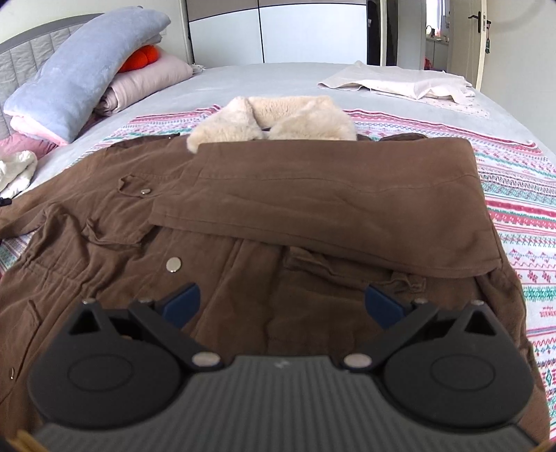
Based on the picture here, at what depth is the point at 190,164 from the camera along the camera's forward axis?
0.324 meters

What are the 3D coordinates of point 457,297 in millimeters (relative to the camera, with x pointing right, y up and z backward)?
(137, -55, -162)

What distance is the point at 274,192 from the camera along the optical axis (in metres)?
0.265

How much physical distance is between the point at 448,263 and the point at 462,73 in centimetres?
229.5

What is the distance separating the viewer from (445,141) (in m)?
0.264

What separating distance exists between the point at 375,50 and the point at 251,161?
77.26 inches

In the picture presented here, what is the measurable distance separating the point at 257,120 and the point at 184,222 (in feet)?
0.845

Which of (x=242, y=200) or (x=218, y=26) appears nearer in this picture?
(x=242, y=200)

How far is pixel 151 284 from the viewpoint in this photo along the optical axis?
0.624 ft

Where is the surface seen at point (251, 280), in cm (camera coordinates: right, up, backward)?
(-2.2, -4.0, -19.2)

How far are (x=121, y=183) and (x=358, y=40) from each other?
1989mm

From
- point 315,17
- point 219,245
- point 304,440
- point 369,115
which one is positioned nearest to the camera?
point 304,440

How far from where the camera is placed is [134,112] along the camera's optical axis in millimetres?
759

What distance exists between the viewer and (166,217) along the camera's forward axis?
10.23 inches

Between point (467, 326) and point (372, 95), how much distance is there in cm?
69.4

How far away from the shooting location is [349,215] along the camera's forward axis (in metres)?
0.238

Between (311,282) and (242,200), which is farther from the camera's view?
(242,200)

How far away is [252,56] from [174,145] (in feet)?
6.479

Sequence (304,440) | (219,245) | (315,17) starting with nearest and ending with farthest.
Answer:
(304,440) → (219,245) → (315,17)

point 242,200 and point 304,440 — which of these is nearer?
point 304,440

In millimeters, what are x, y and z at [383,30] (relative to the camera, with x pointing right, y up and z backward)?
(786, 1516, -1443)

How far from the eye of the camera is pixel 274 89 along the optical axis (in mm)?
709

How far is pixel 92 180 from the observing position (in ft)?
1.078
